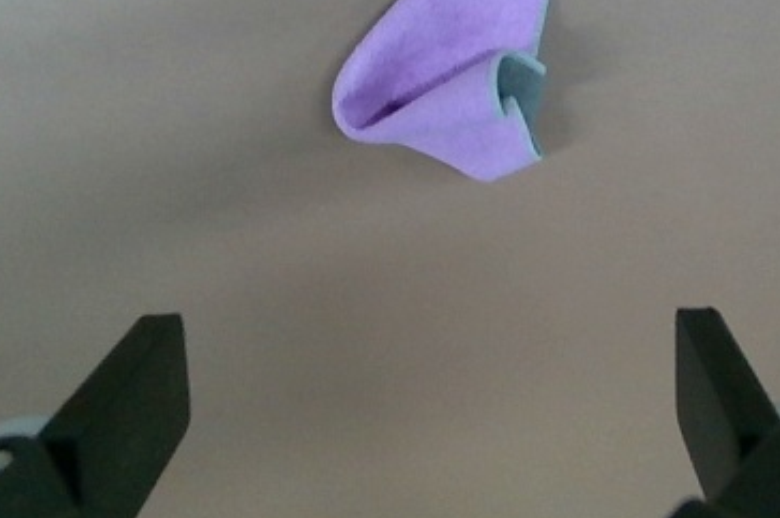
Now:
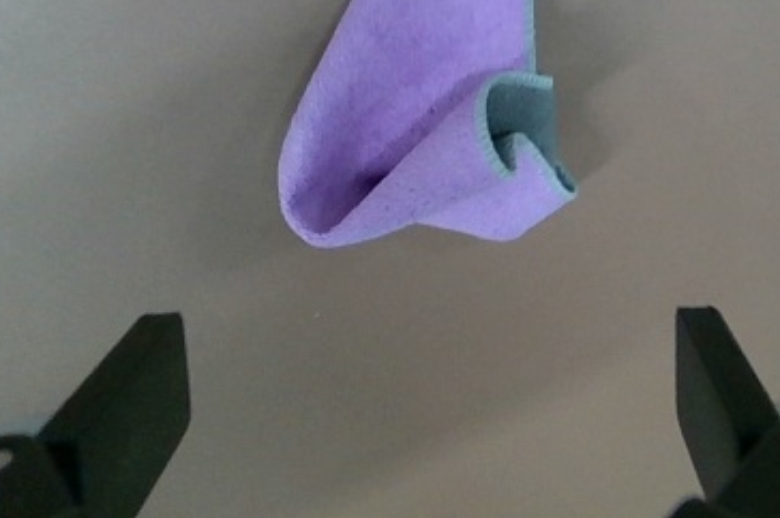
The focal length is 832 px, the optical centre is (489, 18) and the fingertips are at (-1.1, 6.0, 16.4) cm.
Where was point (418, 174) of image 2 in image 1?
[439, 101]
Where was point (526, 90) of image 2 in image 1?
[526, 69]
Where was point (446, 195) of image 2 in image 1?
[456, 120]
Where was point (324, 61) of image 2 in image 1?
[391, 10]
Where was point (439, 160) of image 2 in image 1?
[457, 94]
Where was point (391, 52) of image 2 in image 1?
[438, 18]
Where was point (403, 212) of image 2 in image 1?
[421, 127]
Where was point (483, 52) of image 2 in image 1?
[501, 36]
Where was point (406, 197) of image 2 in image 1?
[426, 114]
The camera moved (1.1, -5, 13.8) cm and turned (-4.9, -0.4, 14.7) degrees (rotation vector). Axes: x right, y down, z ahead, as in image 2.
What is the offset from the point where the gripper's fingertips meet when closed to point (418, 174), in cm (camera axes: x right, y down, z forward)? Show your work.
Same point in image 1: (439, 101)
Lens distortion: small
With the camera's turn undone = (439, 101) rotated by (4.9, 0.4, -14.7) degrees = (459, 39)
Disparity in y = 39 - 174 = -135 px
Pixels from centre = 39 - 18 = 21 px
Depth = (focal length × move down - pixels from centre × move ahead) / disparity = (832 × (-5) - 21 × 13.8) / (-135) = (-4160 - 289.8) / (-135) = -4449.8 / (-135) = 33.0 cm
Right of the camera = (x - centre x) × depth / focal length = (418 - 489) × 33.0 / 832 = -2.8 cm
Down from the camera = (y - centre y) × depth / focal length = (174 - 18) × 33.0 / 832 = 6.2 cm
Offset = (right, down, depth) - fingertips = (-2.8, 6.2, 33.0) - (-1.1, 6.0, 16.4) = (-1.7, 0.2, 16.6) cm
Between the fingers? no
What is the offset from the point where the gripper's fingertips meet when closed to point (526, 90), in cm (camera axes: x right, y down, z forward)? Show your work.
Same point in image 1: (526, 69)
Lens distortion: small
With the camera's turn undone = (526, 69) rotated by (4.9, 0.4, -14.7) degrees = (534, -13)
Disparity in y = -13 - 90 = -103 px
Pixels from centre = -13 - 18 = -31 px
Depth = (focal length × move down - pixels from centre × move ahead) / disparity = (832 × (-5) - (-31) × 13.8) / (-103) = (-4160 - (-427.8)) / (-103) = -3732.2 / (-103) = 36.2 cm
Right of the camera = (x - centre x) × depth / focal length = (526 - 489) × 36.2 / 832 = 1.6 cm
Down from the camera = (y - centre y) × depth / focal length = (90 - 18) × 36.2 / 832 = 3.1 cm
Offset = (right, down, depth) - fingertips = (1.6, 3.1, 36.2) - (-1.1, 6.0, 16.4) = (2.7, -2.9, 19.8) cm
Between the fingers? no
